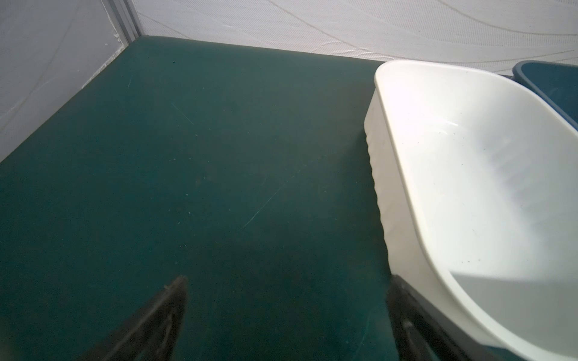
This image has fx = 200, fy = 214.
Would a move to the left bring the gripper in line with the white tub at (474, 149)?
No
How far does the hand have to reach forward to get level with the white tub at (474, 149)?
0.162 m
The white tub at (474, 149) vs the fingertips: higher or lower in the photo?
Higher
